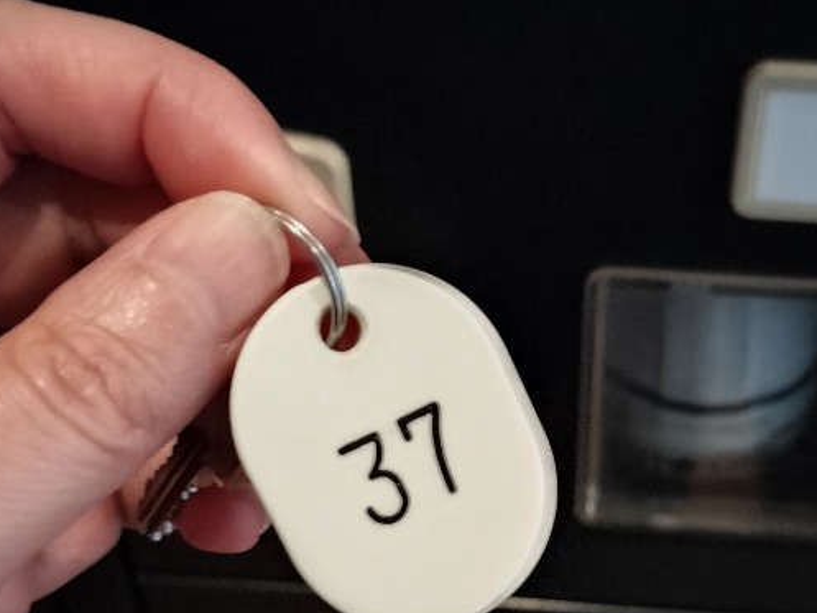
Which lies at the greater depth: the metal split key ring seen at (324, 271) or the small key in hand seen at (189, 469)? small key in hand
